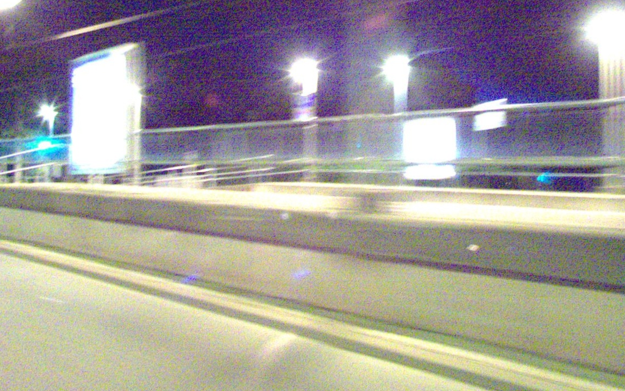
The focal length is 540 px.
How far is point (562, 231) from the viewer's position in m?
3.88

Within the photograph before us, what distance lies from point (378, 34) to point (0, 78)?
51.4m

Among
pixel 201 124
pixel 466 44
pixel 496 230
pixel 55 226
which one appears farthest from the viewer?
pixel 466 44

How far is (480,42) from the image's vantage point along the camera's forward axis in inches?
514

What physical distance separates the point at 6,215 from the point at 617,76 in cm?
1436

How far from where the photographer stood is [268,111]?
1971 inches

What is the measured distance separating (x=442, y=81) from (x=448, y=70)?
6.91 metres

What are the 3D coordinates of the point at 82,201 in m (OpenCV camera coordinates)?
(-3.51, 0.08, 8.20)

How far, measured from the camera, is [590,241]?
148 inches

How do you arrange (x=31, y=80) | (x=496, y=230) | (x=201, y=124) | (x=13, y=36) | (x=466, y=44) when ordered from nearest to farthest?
(x=496, y=230)
(x=201, y=124)
(x=466, y=44)
(x=31, y=80)
(x=13, y=36)

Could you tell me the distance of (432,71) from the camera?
146 feet

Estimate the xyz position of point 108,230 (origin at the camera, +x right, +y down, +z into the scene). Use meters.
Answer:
(-2.96, 0.48, 7.87)

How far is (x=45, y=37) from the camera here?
2051 inches

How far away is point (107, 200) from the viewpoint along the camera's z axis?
7.73 m

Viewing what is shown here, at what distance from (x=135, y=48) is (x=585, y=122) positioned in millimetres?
39970

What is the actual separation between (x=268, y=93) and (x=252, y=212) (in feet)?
162

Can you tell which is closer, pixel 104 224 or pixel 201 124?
pixel 201 124

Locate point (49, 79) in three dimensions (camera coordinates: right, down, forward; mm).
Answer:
(-23933, -10263, 48050)

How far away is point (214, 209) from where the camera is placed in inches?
246

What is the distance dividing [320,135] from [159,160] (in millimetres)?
44927

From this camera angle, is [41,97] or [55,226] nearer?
[55,226]

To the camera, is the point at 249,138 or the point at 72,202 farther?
the point at 249,138

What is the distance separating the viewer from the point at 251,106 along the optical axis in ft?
168
